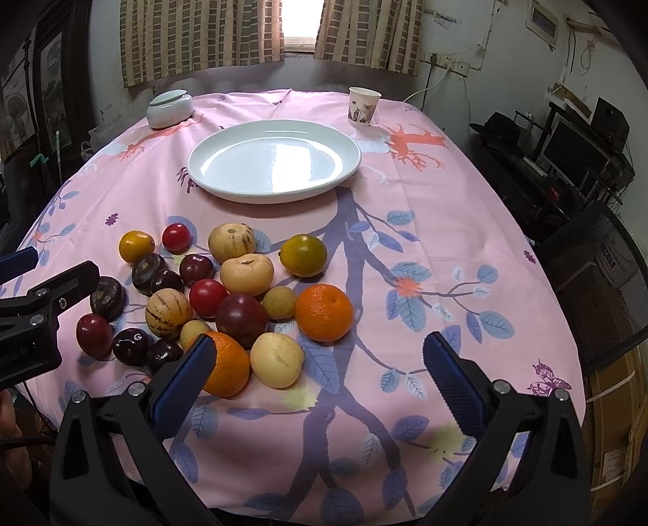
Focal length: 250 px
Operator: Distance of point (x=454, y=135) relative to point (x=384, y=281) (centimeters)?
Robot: My estimate is 133.9 centimeters.
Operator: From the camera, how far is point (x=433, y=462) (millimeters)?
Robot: About 118 millimeters.
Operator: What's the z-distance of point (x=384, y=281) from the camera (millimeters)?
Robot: I'd say 231 millimeters.
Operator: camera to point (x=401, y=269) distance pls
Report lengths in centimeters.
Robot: Somewhere near 24.2 centimeters.
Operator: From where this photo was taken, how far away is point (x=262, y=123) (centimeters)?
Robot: It's 40.1 centimeters away.
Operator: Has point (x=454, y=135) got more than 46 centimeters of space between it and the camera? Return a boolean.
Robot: True
